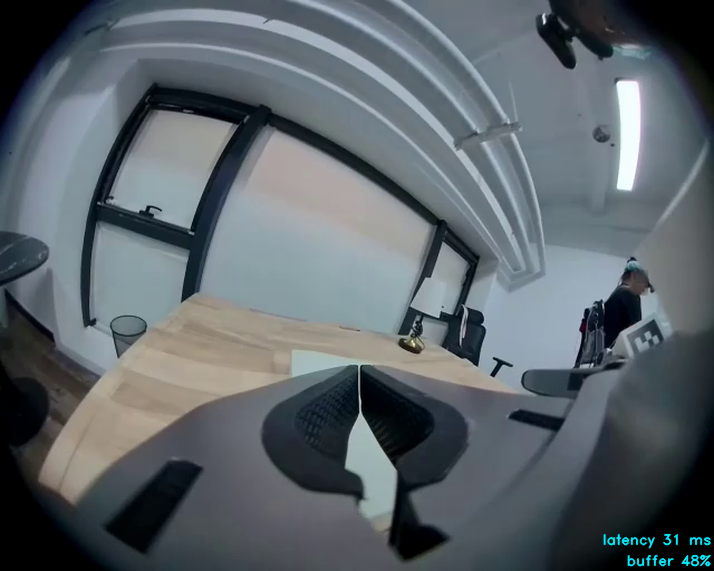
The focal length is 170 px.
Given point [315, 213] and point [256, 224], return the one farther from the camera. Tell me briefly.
Farther: point [315, 213]
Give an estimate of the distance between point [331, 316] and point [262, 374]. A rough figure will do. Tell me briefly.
Looks like 86cm.
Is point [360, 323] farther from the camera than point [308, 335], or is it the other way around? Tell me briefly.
Farther: point [360, 323]
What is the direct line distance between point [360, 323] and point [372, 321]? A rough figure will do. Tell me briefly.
I'd say 10cm.
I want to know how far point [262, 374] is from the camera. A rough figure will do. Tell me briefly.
Point [262, 374] sits about 30cm away.
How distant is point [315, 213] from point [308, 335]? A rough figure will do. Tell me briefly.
74cm
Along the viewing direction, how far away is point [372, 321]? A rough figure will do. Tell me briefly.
About 133cm from the camera.
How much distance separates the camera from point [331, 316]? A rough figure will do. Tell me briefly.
About 116cm.
